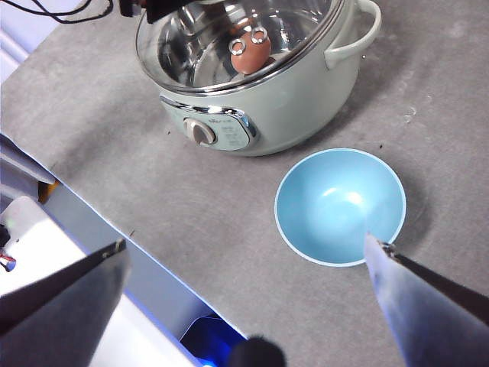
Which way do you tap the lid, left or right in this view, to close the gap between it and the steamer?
right
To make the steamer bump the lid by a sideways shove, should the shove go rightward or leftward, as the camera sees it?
leftward
